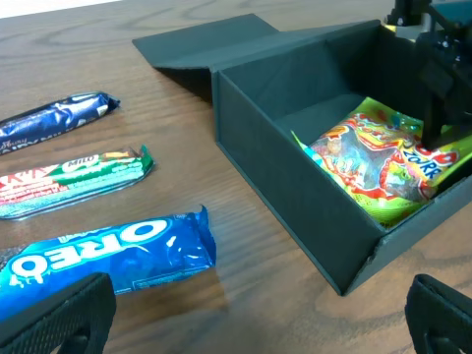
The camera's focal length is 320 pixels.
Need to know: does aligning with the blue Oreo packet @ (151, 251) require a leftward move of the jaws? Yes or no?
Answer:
yes
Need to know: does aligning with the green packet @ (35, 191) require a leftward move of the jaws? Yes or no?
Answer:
yes
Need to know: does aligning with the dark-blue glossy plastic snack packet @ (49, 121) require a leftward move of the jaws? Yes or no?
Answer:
yes
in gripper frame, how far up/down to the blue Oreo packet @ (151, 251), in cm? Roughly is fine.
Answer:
down: 6 centimeters
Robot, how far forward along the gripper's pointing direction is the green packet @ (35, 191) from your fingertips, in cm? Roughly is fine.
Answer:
roughly 14 centimeters
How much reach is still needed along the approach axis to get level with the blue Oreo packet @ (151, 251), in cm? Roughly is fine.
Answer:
roughly 9 centimeters
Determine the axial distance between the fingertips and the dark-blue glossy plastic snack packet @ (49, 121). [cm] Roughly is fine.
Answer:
roughly 21 centimeters
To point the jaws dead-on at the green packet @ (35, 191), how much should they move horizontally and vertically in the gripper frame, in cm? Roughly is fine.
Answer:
left: 17 centimeters, down: 4 centimeters
